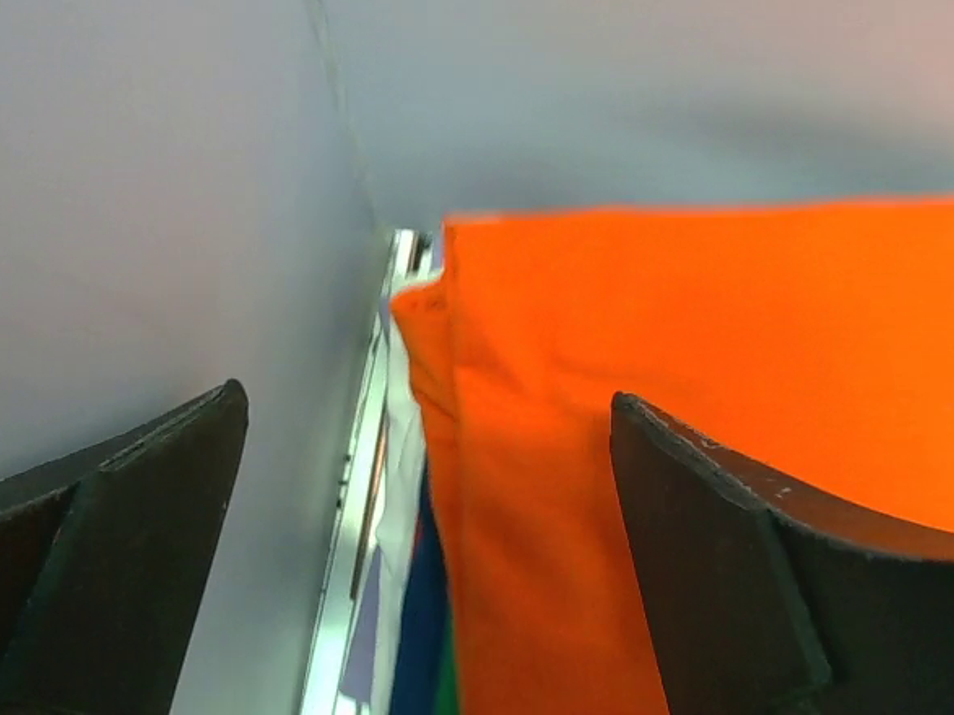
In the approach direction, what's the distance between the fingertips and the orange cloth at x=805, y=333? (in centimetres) 4.6 centimetres.
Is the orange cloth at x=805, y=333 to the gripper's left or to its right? Right.
